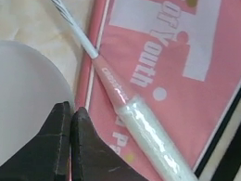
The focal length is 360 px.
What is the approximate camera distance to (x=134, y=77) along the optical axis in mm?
320

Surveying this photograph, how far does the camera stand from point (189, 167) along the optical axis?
0.336m

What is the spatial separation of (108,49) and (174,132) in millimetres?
97

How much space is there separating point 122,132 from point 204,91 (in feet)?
0.280

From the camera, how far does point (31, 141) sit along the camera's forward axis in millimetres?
102

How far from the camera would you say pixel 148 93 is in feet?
1.061

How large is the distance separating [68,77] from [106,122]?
1.96 inches

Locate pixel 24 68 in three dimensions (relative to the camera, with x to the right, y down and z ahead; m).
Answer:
(-0.040, -0.009, 0.147)

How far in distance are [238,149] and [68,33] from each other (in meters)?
0.209

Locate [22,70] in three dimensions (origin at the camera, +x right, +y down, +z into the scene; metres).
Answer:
(-0.041, -0.008, 0.147)

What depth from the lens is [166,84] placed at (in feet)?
1.074

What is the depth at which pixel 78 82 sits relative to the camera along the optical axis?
0.310 m

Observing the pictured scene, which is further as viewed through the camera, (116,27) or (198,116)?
(198,116)

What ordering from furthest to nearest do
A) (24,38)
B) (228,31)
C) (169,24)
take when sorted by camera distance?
(228,31)
(169,24)
(24,38)

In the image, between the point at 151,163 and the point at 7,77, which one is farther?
the point at 151,163

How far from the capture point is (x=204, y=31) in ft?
1.095

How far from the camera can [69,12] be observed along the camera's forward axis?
0.280m

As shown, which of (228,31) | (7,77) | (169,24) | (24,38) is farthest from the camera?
(228,31)

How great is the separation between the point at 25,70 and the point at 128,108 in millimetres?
160

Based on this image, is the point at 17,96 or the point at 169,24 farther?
the point at 169,24

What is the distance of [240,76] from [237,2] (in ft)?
0.226

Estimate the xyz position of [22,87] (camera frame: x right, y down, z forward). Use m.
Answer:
(-0.041, -0.001, 0.148)

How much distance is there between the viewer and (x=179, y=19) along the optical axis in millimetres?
322
